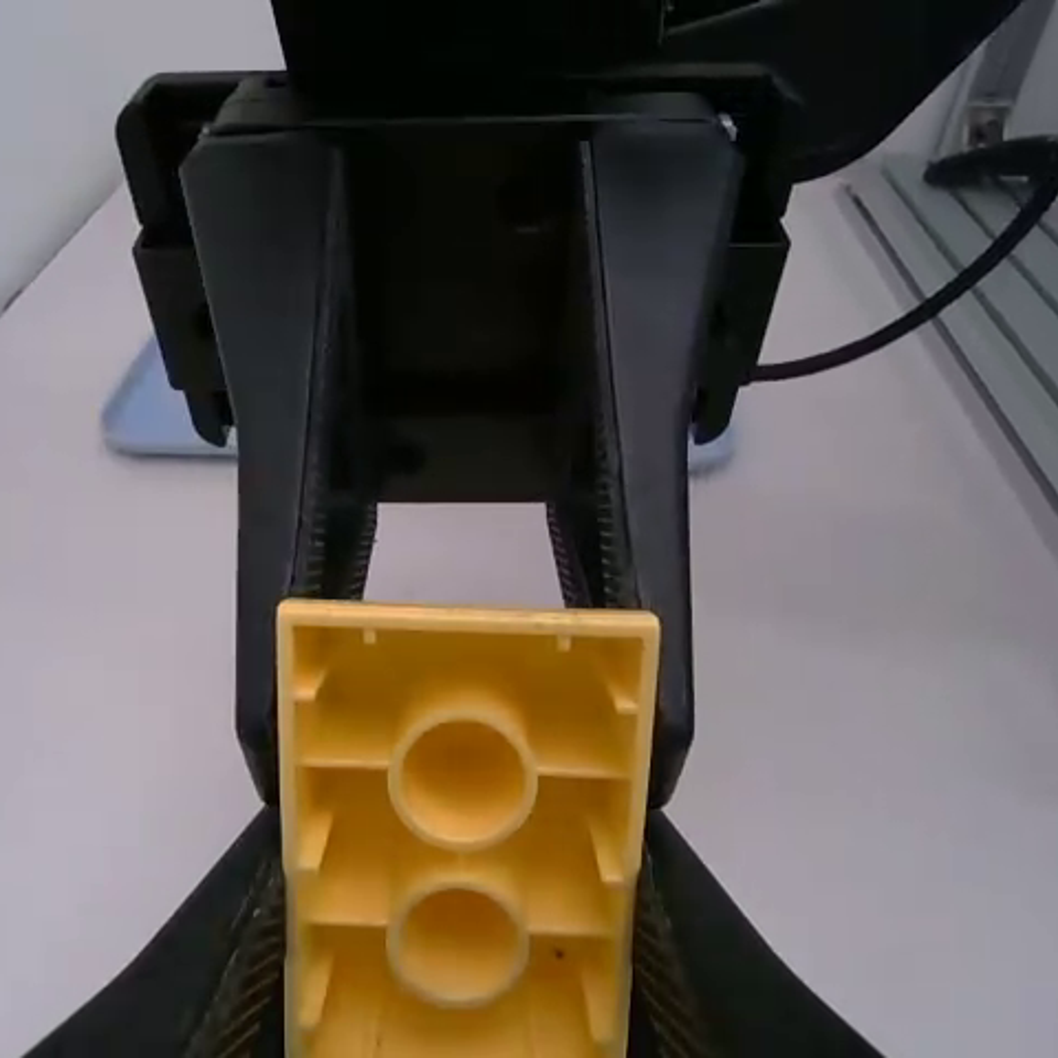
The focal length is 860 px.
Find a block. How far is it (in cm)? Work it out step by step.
Location: (463, 847)
Edge pixels: (283, 828), (642, 828)
Size in pixels = 642 - 283 = 359 px
True size ≈ 3.3 cm
Depth = focal length · true size / size in pixels = 860 · 3.3 / 359 = 7.9 cm
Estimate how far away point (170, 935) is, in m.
0.064
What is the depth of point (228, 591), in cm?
43.6
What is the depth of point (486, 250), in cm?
12.5
